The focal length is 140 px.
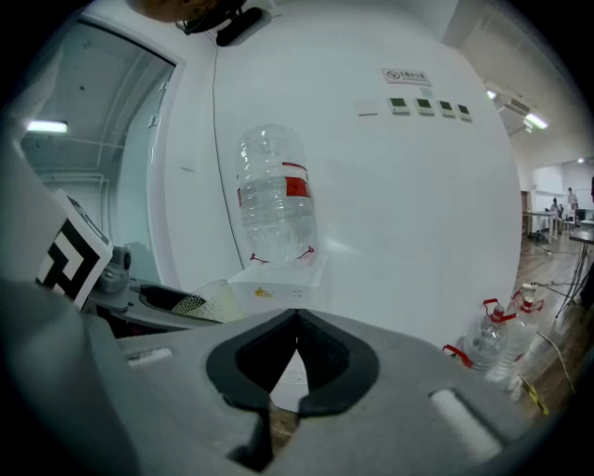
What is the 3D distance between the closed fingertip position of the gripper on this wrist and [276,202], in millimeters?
324

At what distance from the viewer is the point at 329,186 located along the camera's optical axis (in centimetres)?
56.5

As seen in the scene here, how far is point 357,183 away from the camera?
530 millimetres

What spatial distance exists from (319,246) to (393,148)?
1.772 ft

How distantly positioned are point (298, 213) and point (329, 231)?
23.1 centimetres

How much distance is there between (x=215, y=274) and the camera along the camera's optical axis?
80.9 cm

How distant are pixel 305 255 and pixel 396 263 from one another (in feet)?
1.316

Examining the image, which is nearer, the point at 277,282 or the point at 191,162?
the point at 277,282

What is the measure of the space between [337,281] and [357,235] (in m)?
0.224

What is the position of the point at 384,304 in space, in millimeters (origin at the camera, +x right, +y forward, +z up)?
(406, 556, -310)

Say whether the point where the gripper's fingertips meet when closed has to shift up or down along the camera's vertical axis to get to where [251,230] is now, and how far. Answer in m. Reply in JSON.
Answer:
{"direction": "up", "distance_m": 0.077}

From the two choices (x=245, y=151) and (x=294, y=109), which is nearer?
(x=245, y=151)

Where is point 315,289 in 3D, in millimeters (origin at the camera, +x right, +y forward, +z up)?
(43, 331, -127)

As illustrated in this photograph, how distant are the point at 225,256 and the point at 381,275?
82.0 centimetres

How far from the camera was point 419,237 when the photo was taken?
0.479 metres

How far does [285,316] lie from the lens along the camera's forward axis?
3.70 inches

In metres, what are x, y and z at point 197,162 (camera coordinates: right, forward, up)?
(-0.660, 0.739, 0.498)

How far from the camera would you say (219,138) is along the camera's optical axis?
66.8 cm

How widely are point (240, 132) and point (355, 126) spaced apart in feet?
1.928

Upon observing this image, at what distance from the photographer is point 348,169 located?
532mm

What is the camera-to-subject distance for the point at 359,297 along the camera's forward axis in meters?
0.589

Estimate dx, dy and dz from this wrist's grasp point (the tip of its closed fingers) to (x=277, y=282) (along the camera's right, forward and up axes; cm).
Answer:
(-4.6, 25.7, -6.5)

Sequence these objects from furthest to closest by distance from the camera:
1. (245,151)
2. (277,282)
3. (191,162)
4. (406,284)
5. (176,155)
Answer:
(191,162)
(176,155)
(406,284)
(245,151)
(277,282)

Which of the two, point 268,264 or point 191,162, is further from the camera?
point 191,162

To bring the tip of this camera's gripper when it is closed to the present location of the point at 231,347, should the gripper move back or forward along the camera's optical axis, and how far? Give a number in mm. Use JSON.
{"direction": "back", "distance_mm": 55}

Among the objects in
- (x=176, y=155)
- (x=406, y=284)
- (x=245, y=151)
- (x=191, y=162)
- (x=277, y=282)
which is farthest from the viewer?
(x=191, y=162)

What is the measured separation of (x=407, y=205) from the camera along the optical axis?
48.1 cm
